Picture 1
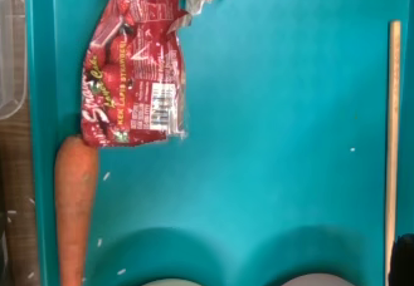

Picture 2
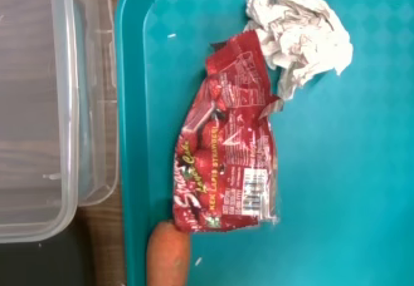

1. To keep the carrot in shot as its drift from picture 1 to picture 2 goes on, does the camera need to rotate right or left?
right
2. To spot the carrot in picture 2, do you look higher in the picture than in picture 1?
no
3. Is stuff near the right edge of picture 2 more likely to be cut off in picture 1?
no
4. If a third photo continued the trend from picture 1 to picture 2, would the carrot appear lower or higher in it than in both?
lower
